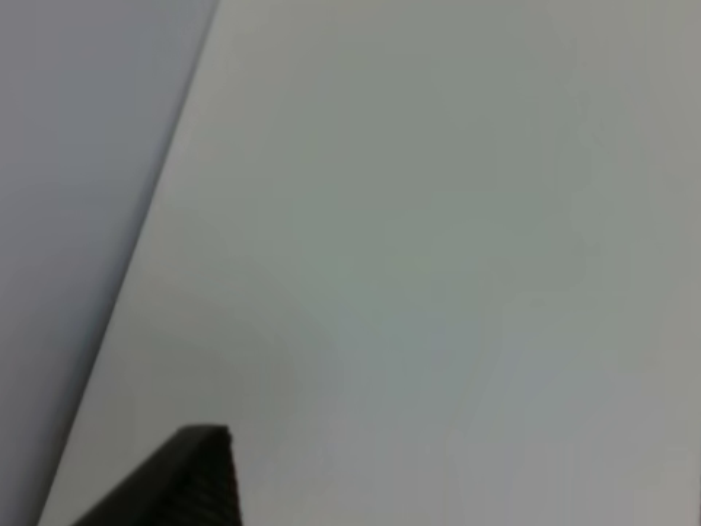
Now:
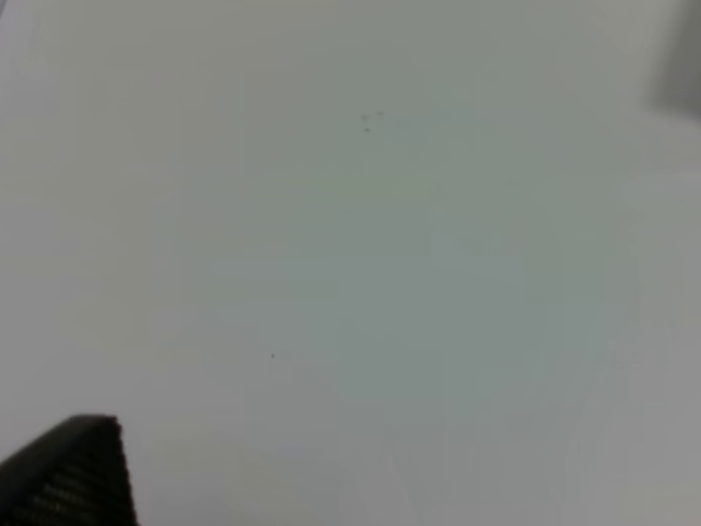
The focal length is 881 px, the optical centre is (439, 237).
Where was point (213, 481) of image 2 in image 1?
out of view
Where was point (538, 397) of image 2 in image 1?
out of view
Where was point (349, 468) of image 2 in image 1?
out of view
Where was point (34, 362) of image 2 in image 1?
hidden
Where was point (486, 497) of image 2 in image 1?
out of view
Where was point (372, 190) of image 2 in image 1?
[568, 374]
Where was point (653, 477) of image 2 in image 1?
out of view
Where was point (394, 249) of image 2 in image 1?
[586, 461]
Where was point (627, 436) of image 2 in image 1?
out of view
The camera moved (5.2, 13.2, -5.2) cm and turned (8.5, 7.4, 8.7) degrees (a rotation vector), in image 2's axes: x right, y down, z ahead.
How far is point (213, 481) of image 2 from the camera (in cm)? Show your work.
Same point in image 1: out of view, so can't triangulate
Depth ~ 35.4 cm
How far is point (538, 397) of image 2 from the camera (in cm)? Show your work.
Same point in image 1: out of view, so can't triangulate
Depth ~ 35.2 cm
